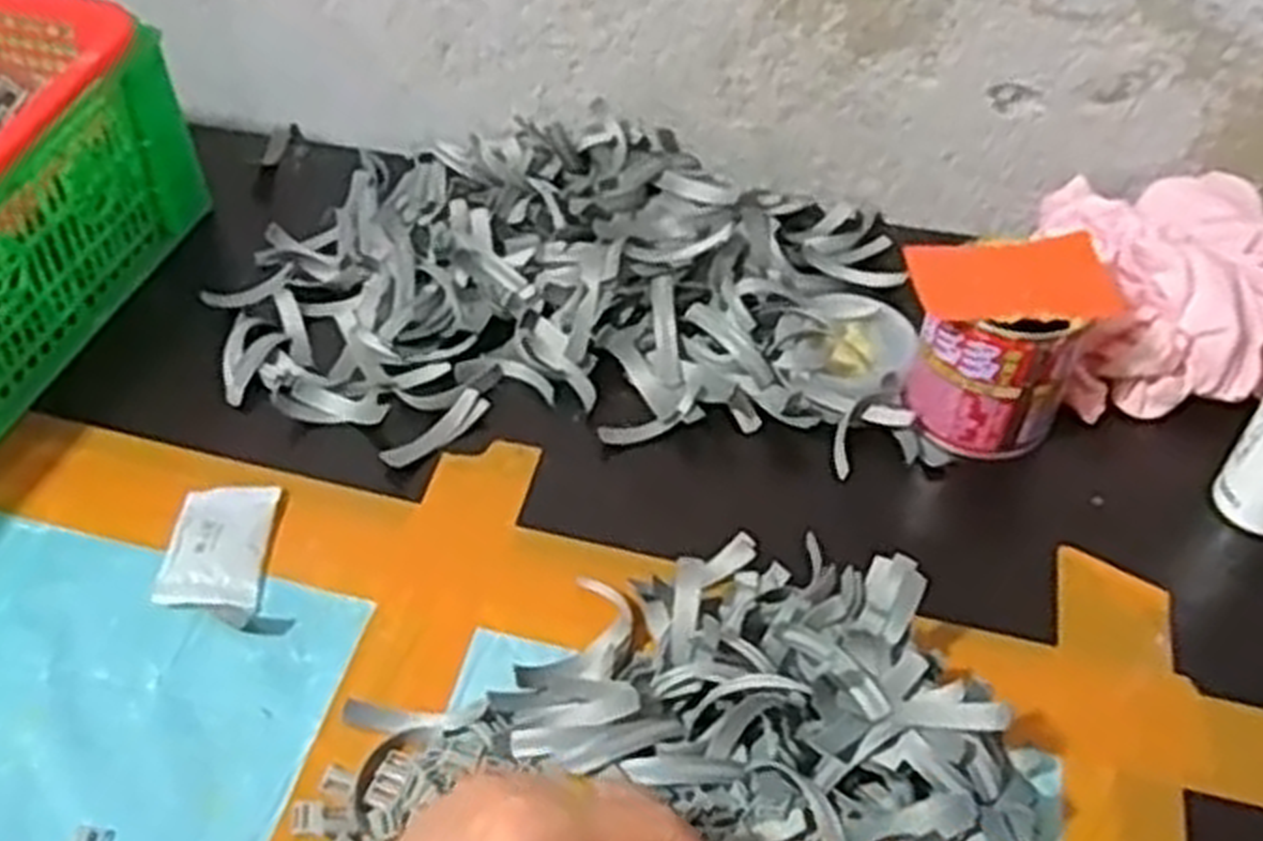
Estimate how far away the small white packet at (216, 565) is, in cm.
48.0
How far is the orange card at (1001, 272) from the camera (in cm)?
47.9
